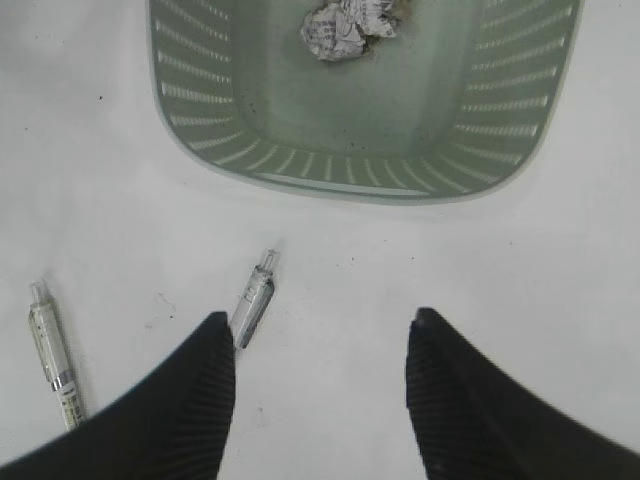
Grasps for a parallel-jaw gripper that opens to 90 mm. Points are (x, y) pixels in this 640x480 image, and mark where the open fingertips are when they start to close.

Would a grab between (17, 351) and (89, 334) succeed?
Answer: Yes

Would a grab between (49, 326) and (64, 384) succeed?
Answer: No

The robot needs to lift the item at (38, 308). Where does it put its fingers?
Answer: [[27, 362], [86, 349]]

